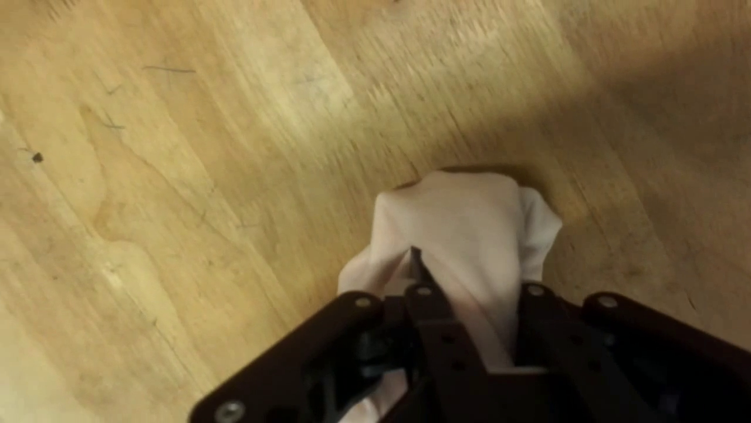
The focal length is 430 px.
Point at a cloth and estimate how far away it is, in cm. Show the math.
Position in the image: (481, 224)
Endpoints: (374, 214), (520, 284)
Size in pixels = √((520 - 374)² + (284 - 214)²) = 162 px
True size ≈ 5.6 cm
Distance from the camera = focal length · true size / size in pixels = 430 · 5.6 / 162 = 14.9 cm
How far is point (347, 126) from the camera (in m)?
0.178
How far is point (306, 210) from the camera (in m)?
0.192
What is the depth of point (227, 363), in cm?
22.5
